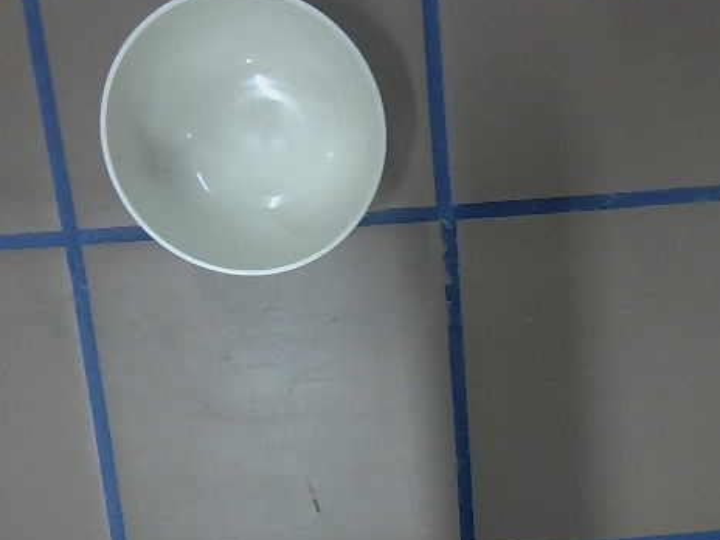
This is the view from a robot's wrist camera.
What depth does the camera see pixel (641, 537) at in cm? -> 50.1 cm
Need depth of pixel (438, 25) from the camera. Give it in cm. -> 44.0 cm
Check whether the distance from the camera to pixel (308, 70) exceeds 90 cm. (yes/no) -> no
